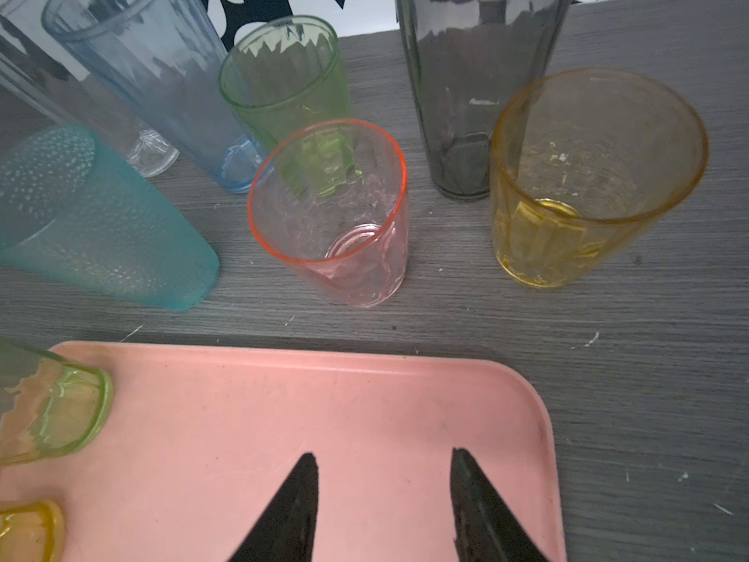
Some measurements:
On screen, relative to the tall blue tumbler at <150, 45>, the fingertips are lower.
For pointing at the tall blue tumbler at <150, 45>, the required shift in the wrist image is up.
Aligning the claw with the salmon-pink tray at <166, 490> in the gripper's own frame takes 14.0 cm to the left and 11.6 cm down.
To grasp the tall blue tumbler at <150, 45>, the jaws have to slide left.
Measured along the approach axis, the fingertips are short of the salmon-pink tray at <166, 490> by 6.5 cm.
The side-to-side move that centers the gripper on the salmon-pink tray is 14.0 cm to the left.
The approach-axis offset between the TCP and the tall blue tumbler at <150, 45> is 15.7 cm.
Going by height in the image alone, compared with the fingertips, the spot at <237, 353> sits higher.
